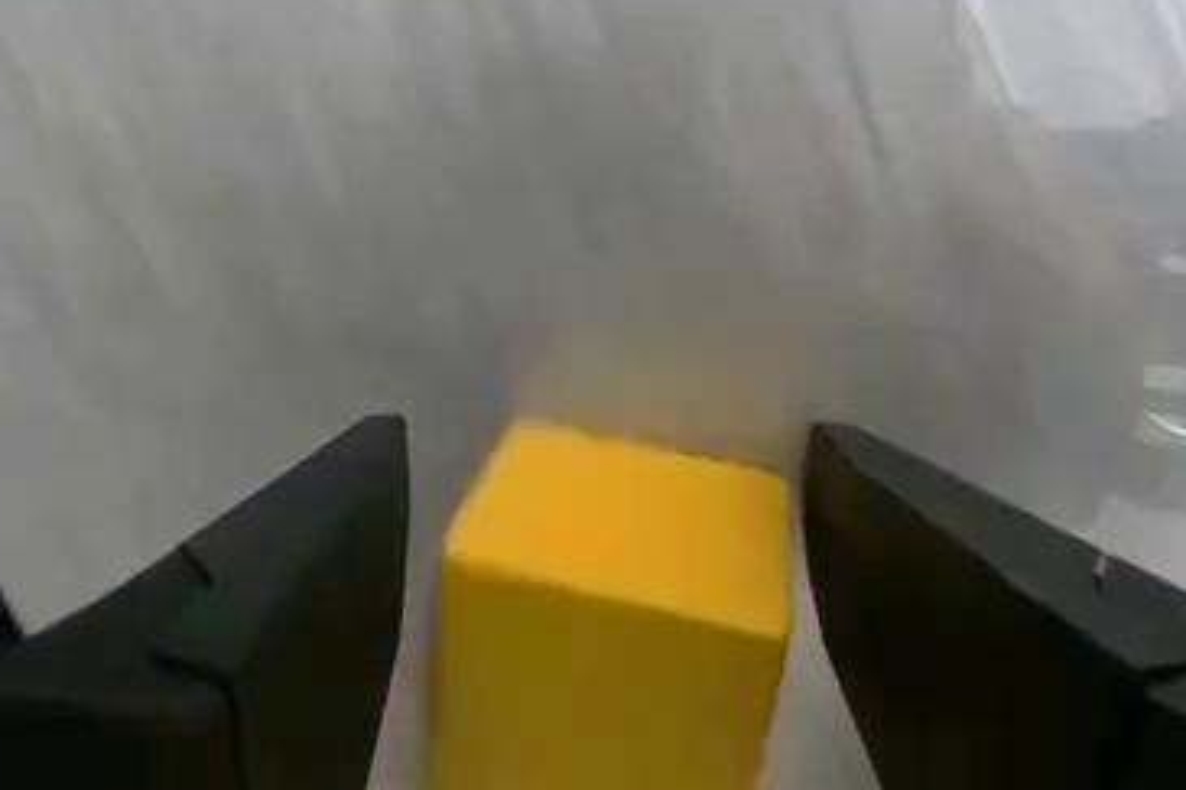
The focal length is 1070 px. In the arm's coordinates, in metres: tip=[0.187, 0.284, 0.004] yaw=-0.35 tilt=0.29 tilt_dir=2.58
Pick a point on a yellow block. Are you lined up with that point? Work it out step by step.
Yellow block: at (615, 625)
Spot straight below the gripper: (623, 469)
Offset right in the image ≈ 0.004 m
Offset up in the image ≈ -0.003 m
Image right, in the arm's axes = (cos(yaw), sin(yaw)) = (cos(-0.35), sin(-0.35)) = (0.939, -0.343)
Image up, in the arm's axes = (-sin(yaw), cos(yaw)) = (0.343, 0.939)
Move = offset right × image right + offset up × image up = 0.004 × (0.939, -0.343) + (-0.003) × (0.343, 0.939) = (0.003, -0.004) m
New position = tip + move = (0.187, 0.284) + (0.003, -0.004) = (0.190, 0.280) m
Distance to move = √(0.003² + (-0.004)²) = 0.005 m
Lined up (within 0.02 m)? 0.005 < 0.02, so yes
